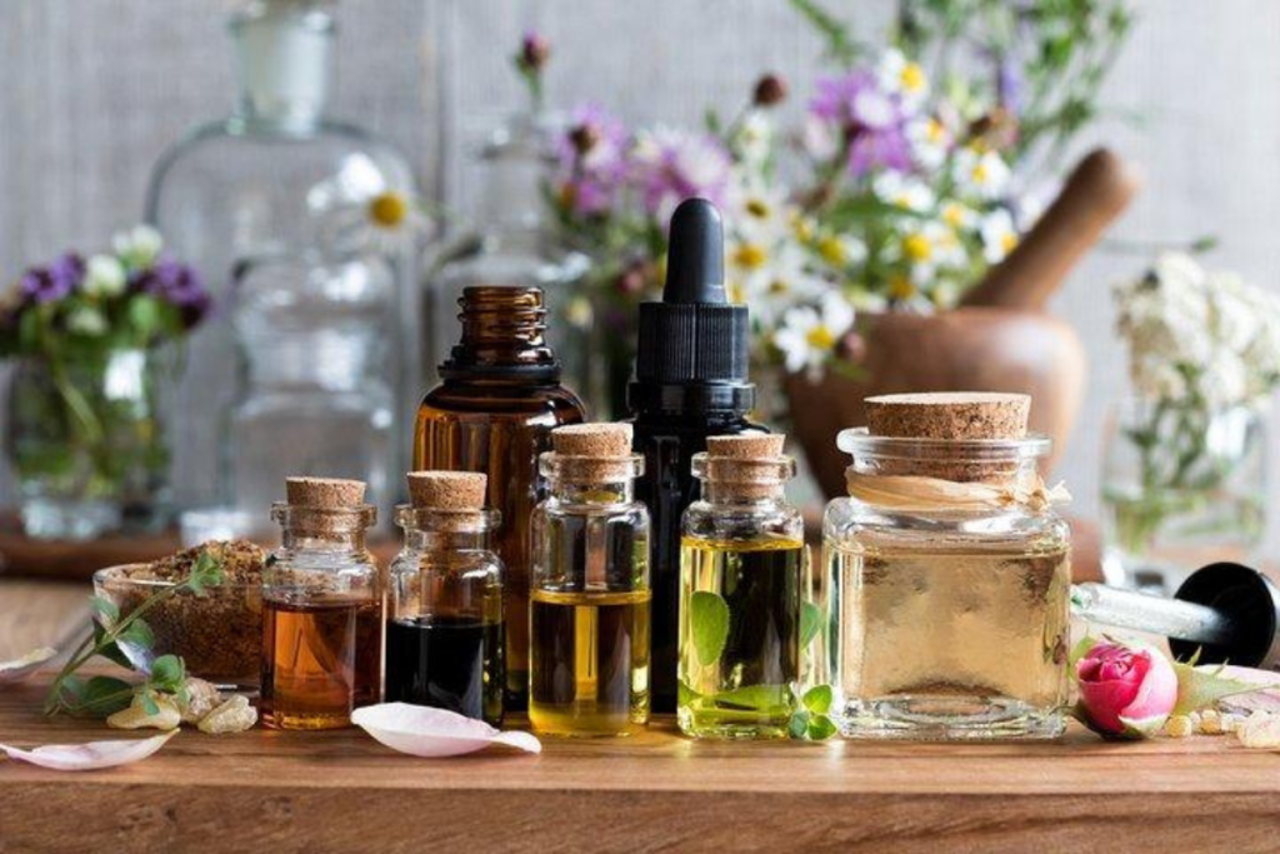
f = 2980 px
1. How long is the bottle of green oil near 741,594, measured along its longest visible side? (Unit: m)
0.058 m
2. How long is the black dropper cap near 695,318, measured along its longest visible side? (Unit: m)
0.041 m
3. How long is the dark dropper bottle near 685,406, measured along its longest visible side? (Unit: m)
0.101 m
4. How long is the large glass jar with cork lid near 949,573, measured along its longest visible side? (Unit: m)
0.065 m
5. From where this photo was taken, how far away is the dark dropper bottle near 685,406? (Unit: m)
0.583 m
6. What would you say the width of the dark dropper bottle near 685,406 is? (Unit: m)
0.028 m
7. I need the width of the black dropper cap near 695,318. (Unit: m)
0.021 m
